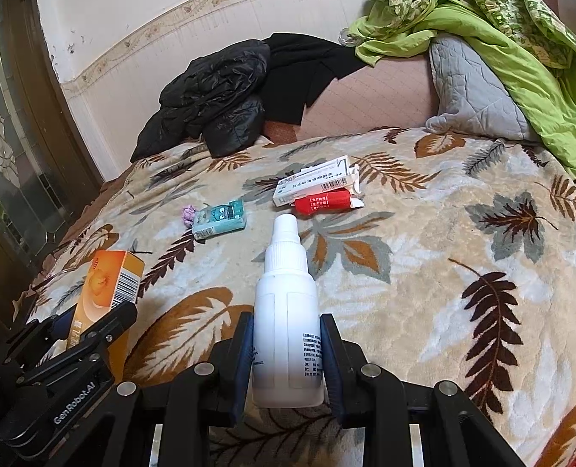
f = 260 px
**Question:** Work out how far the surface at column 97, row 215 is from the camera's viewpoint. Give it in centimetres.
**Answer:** 55.8

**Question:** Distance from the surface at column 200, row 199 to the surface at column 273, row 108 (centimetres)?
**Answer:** 33.4

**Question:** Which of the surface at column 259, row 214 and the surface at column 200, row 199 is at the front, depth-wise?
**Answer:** surface at column 259, row 214

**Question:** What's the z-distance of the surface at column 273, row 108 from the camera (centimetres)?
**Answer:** 60.9

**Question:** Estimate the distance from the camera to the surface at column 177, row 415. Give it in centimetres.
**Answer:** 5.1

